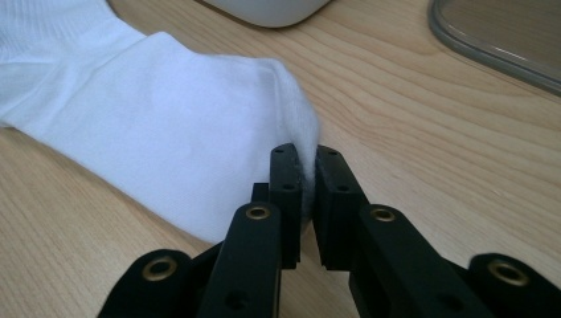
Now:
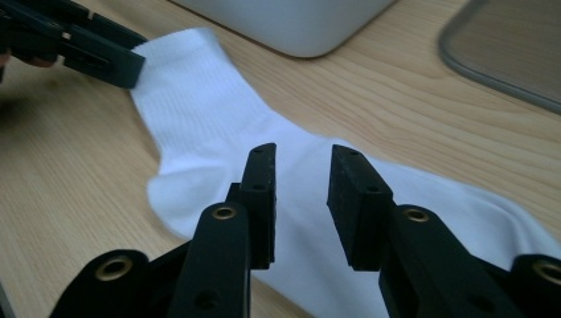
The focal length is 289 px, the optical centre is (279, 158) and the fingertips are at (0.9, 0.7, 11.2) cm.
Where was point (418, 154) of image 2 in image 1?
[404, 146]
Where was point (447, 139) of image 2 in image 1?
[438, 128]
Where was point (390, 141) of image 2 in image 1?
[371, 130]
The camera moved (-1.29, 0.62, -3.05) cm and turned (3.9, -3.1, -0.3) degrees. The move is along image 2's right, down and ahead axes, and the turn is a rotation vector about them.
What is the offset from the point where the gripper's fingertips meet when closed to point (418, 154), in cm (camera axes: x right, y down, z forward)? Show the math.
In image 1: (404, 146)
Lens distortion: small
Without the rotation = (404, 146) rotated by (-3.9, 3.1, 0.3) degrees = (423, 166)
Parallax in y = 166 − 154 = 12 px
Pixels from centre = 166 − 158 = 8 px
Depth = (focal length × move down − pixels from centre × move ahead) ÷ parallax = (289 × 0.62 − 8 × (-3.05)) ÷ 12 = (179.18 − (-24.4)) ÷ 12 = 203.58 ÷ 12 = 17.0 cm
Right of the camera = (x − centre x) × depth ÷ focal length = (418 − 279) × 17.0 ÷ 289 = 8.2 cm
Down from the camera = (y − centre y) × depth ÷ focal length = (154 − 158) × 17.0 ÷ 289 = -0.2 cm
Offset = (right, down, depth) − fingertips = (8.2, -0.2, 17.0) − (0.9, 0.7, 11.2) = (7.3, -0.9, 5.8) cm
Between the fingers? no
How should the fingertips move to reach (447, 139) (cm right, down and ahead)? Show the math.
In image 1: (438, 128)
Lens distortion: small
Without the rotation = (438, 128) rotated by (-3.9, 3.1, 0.3) degrees = (458, 148)
Parallax in x = 458 − 447 = 11 px
Pixels from centre = 458 − 279 = 179 px
Depth = (focal length × move right − pixels from centre × move ahead) ÷ parallax = (289 × (-1.29) − 179 × (-3.05)) ÷ 11 = (-372.81 − (-545.95)) ÷ 11 = 173.14 ÷ 11 = 15.7 cm
Right of the camera = (x − centre x) × depth ÷ focal length = (447 − 279) × 15.7 ÷ 289 = 9.1 cm
Down from the camera = (y − centre y) × depth ÷ focal length = (139 − 158) × 15.7 ÷ 289 = -1.0 cm
Offset = (right, down, depth) − fingertips = (9.1, -1.0, 15.7) − (0.9, 0.7, 11.2) = (8.2, -1.7, 4.5) cm
Between the fingers? no
